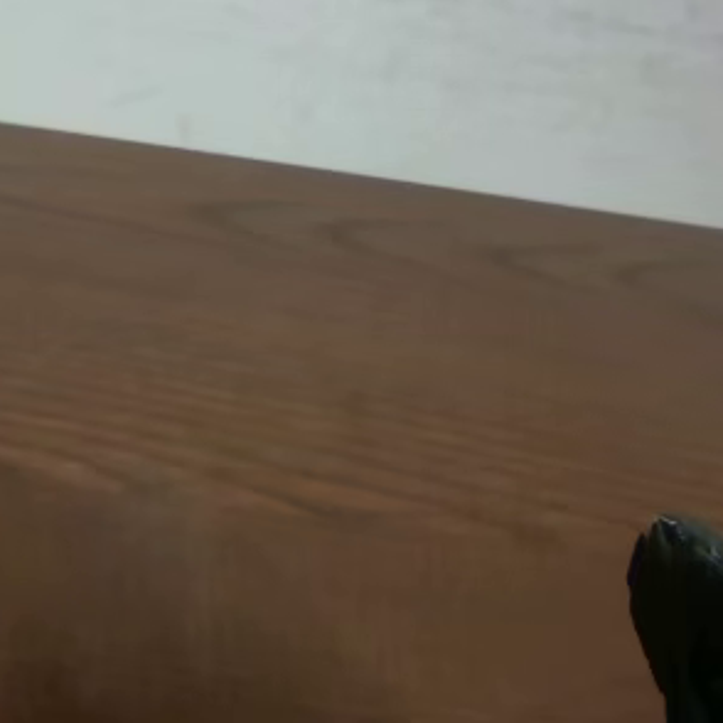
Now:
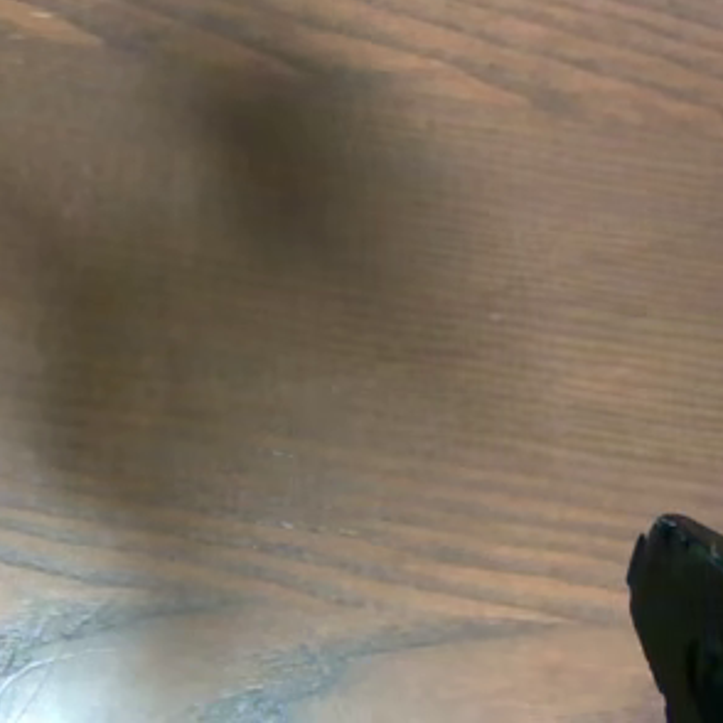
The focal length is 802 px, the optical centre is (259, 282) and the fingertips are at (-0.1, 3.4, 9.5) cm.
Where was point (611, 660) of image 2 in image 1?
out of view
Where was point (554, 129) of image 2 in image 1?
[543, 556]
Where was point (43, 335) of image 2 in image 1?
out of view
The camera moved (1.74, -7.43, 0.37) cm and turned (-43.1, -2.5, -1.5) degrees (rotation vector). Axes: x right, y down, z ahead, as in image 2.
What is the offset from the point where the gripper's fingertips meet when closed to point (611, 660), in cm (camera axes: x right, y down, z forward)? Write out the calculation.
Match in image 1: out of view, so can't triangulate
Depth by eye ~ 25.2 cm
Right of the camera ~ 11.2 cm
Down from the camera ~ 12.0 cm
From the fingertips = (right, down, depth) - fingertips = (11.2, 12.0, 25.2) - (-0.1, 3.4, 9.5) = (11.3, 8.6, 15.7) cm
If I closed now, would that point be between the fingertips? no
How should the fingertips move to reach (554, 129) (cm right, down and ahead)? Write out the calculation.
Match in image 1: (543, 556)
Lens distortion: small
Without the rotation = (543, 556) rotated by (43.1, 2.5, 1.5) degrees = (596, -71)
Disparity in y = -71 - 129 = -200 px
Pixels from centre = -71 - 282 = -353 px
Depth = (focal length * move down - pixels from centre * move ahead) / disparity = (802 * (-7.43) - (-353) * 0.37) / (-200) = (-5958.86 - (-130.61)) / (-200) = -5828.25 / (-200) = 29.1 cm
Right of the camera = (x - centre x) * depth / focal length = (554 - 259) * 29.1 / 802 = 10.7 cm
Down from the camera = (y - centre y) * depth / focal length = (129 - 282) * 29.1 / 802 = -5.6 cm
From the fingertips = (right, down, depth) - fingertips = (10.7, -5.6, 29.1) - (-0.1, 3.4, 9.5) = (10.8, -9.0, 19.6) cm
If I closed now, would that point be between the fingertips? no
